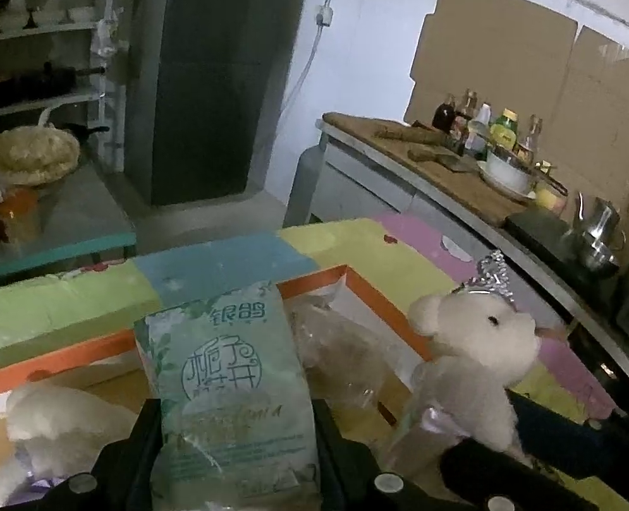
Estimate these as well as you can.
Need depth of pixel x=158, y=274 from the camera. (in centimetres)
Its depth is about 25.8 cm.
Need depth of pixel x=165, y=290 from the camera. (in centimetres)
Its depth is about 24.6 cm.
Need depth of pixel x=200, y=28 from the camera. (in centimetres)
Its depth is about 142.2 cm.
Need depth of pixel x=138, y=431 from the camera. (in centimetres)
Its depth is about 8.4 cm.
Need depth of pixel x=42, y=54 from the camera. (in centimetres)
Its depth is about 131.8 cm.
